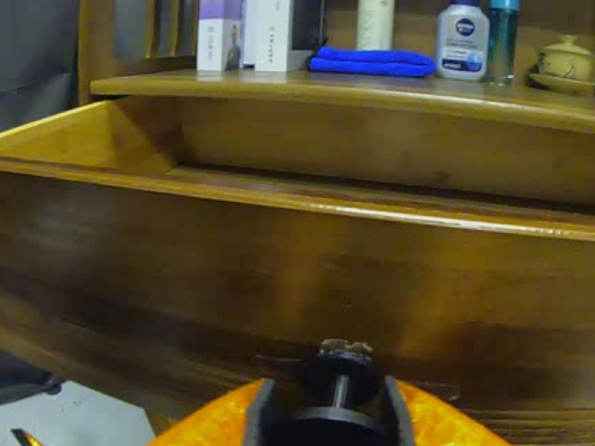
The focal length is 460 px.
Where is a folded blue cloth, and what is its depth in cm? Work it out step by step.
Location: (371, 62)
Endpoints: (308, 60), (435, 64)
Span in pixels = sqrt((435 - 308)^2 + (64 - 60)^2) = 127 px
Physical span ≈ 13.7 cm
Distance from the camera = focal length * physical span / span in pixels = 460 * 13.7 / 127 = 49.6 cm
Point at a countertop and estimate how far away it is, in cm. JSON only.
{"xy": [413, 95], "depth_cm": 29.4}
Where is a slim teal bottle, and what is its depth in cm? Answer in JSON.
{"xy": [503, 29], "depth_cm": 47.6}
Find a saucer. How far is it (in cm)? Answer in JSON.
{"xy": [555, 82], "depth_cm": 48.8}
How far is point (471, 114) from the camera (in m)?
0.290
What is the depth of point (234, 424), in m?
0.107
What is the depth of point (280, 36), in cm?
43.7
